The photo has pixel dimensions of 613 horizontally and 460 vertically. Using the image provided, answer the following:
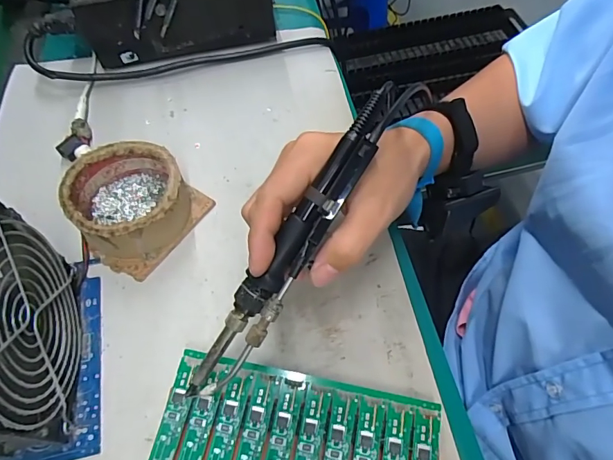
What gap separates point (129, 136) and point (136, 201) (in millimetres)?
87

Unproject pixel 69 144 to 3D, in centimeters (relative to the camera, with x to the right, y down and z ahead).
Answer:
(-20.4, -7.4, 36.9)

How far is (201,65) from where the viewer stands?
424mm

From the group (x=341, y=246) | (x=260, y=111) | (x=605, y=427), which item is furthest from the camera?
(x=260, y=111)

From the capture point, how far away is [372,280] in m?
0.318

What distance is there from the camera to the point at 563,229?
32.4 cm

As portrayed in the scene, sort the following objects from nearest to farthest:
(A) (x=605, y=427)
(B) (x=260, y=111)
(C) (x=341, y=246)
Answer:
(C) (x=341, y=246), (A) (x=605, y=427), (B) (x=260, y=111)

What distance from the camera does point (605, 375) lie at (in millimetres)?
292

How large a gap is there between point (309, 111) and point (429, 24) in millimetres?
580

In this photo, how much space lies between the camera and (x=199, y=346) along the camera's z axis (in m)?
0.298

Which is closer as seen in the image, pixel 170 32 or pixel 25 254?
pixel 25 254

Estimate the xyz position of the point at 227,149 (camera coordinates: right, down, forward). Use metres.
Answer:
(-0.070, -0.072, 0.381)

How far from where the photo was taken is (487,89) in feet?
1.227

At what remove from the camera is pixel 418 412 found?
0.261 meters

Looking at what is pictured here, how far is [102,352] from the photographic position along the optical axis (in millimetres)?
295

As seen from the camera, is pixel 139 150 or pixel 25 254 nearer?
pixel 25 254

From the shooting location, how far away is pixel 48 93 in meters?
0.418

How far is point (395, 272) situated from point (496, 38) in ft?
2.372

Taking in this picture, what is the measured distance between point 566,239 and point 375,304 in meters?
0.153

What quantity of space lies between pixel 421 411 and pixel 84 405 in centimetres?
21.5

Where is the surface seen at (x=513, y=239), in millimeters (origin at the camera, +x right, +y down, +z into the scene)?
(235, 11, 486)

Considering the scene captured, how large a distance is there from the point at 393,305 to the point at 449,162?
11.9cm

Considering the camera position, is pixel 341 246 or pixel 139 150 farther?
pixel 139 150
